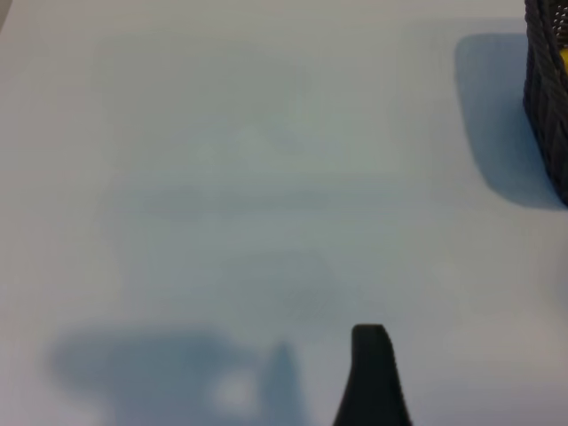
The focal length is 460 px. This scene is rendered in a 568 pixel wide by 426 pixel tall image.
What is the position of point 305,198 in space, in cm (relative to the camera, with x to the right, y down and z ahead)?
(1.1, -0.2, 30.1)

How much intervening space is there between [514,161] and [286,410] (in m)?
0.22

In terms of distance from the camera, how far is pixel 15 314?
26.2 cm

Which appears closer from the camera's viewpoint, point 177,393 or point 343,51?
point 177,393

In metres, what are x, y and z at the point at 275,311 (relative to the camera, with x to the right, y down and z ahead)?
(-0.008, 0.063, 0.264)

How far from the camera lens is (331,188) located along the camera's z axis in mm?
305

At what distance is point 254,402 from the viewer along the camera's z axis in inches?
9.46

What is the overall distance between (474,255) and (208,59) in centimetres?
24.4

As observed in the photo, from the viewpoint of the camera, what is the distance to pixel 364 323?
26.1 centimetres

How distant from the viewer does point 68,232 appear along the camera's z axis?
28.8 cm

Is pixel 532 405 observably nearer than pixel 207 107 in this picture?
Yes

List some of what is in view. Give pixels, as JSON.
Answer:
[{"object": "banana", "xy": [565, 58]}]

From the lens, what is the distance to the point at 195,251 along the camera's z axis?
0.926 ft

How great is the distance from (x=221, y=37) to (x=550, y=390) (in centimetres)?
33.2

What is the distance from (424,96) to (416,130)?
0.113ft

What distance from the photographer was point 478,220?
0.29 metres

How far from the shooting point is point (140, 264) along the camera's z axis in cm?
27.8
